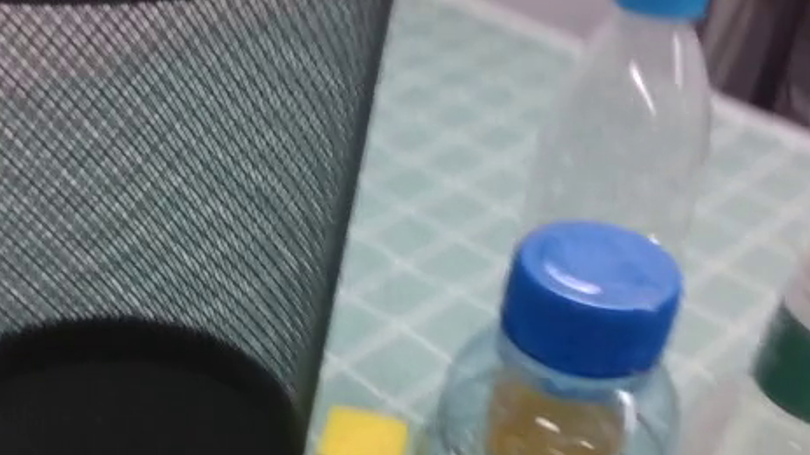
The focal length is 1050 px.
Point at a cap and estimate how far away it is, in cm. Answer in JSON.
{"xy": [593, 289], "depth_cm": 24.3}
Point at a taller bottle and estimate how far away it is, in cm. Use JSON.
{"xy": [625, 139], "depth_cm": 39.3}
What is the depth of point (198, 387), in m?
0.337
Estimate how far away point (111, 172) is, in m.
0.271
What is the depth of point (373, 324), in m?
0.565
